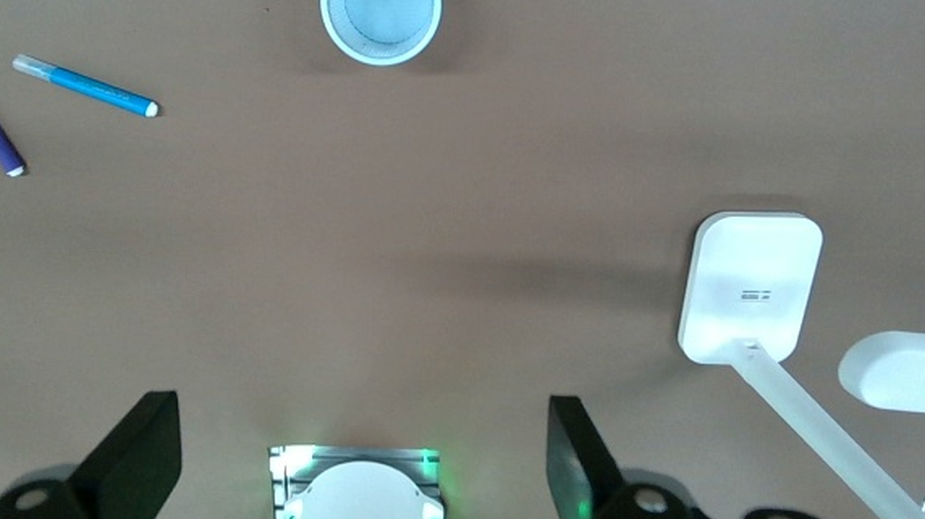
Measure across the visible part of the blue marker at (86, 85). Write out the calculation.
True size ≈ 14.1 cm
Endpoints: (13, 60), (157, 111)
Size in pixels = √((157 − 13)² + (111 − 60)²) = 153 px
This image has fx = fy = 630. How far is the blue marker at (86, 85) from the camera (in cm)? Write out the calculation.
Distance = focal length × true size ÷ size in pixels = 630 × 14.1 ÷ 153 = 58.1 cm
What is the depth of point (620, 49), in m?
0.569
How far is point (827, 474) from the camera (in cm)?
72.1
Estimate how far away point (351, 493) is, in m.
0.677
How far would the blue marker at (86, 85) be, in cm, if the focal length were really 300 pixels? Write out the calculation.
Distance = focal length × true size ÷ size in pixels = 300 × 14.1 ÷ 153 = 27.6 cm
